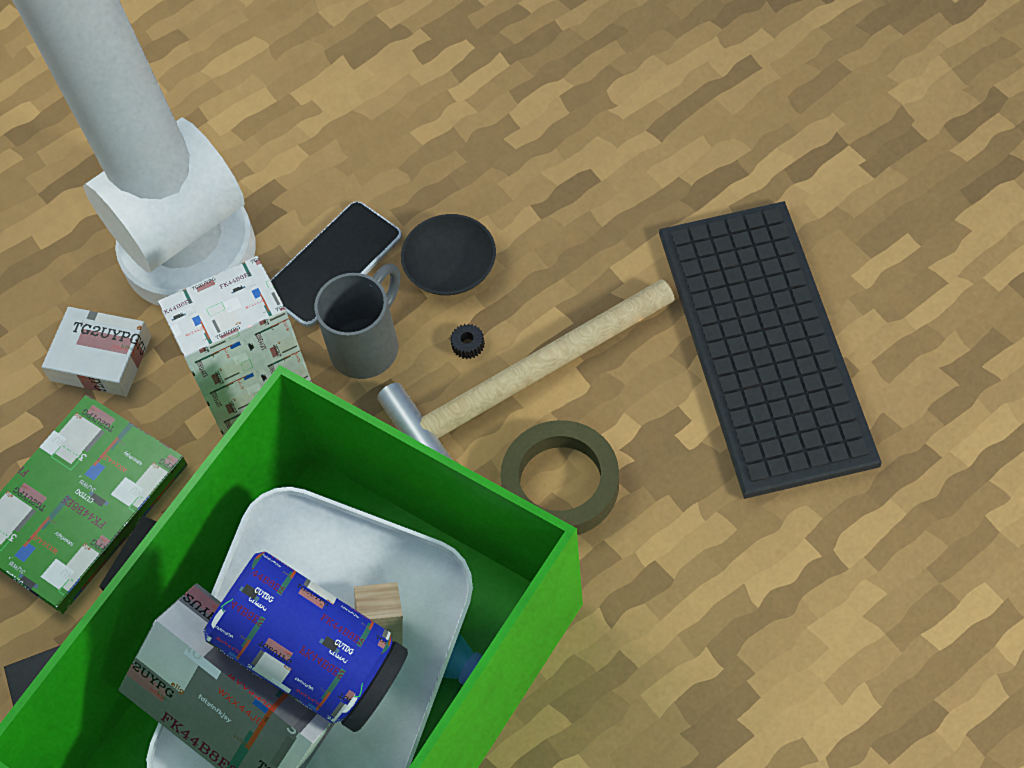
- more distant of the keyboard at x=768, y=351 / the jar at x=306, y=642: the keyboard
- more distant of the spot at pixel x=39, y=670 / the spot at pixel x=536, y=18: the spot at pixel x=536, y=18
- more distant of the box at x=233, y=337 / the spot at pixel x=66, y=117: the spot at pixel x=66, y=117
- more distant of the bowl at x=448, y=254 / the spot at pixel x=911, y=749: the bowl at x=448, y=254
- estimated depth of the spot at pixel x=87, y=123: 1.47 m
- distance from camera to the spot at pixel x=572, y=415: 1.57 m
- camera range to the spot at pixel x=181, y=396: 1.61 m
